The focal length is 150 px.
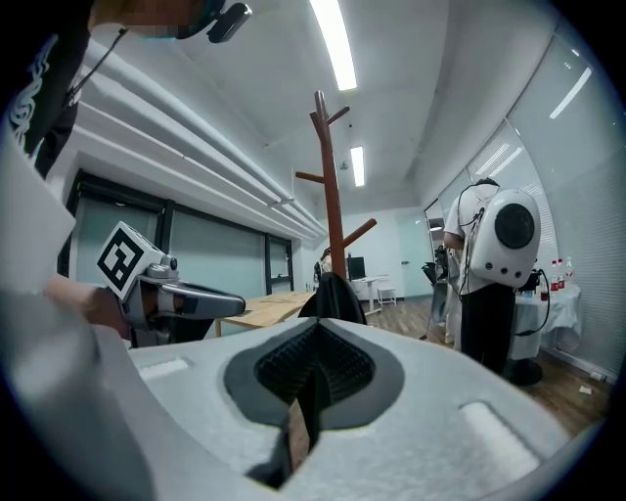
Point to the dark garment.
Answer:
[333,293]

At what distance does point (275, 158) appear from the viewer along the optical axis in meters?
2.53

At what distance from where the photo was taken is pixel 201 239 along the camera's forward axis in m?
1.56

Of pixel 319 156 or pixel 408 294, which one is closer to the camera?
pixel 319 156

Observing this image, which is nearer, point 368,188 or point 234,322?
point 234,322

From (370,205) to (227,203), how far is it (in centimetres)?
367.8

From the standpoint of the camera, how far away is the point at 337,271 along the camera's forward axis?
325 mm

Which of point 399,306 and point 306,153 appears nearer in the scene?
point 306,153

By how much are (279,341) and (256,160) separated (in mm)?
2607

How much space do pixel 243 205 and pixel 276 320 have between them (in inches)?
60.84

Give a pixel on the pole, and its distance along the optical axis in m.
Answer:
(332, 187), 0.354 m

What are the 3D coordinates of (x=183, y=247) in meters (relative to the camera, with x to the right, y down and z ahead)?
(-1.463, -0.008, 1.321)

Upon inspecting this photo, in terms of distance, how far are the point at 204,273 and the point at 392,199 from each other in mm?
4587

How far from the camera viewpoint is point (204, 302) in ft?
0.46

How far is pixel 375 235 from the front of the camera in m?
3.93

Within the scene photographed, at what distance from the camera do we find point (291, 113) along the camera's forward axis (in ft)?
5.82

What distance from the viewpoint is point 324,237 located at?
4395 millimetres

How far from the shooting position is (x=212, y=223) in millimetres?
1721

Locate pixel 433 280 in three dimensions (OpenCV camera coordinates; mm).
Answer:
(2025, 558, 2115)
